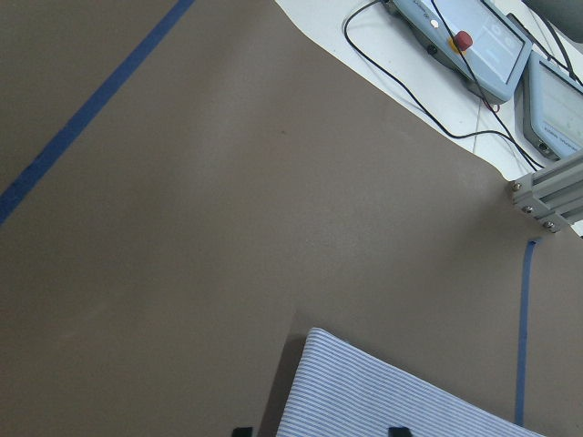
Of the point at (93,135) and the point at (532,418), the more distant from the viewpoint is the point at (532,418).
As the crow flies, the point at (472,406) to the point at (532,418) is 6.8 cm.
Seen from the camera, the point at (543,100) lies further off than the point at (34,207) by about 50.1 cm.
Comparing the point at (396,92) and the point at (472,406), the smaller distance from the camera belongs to the point at (472,406).
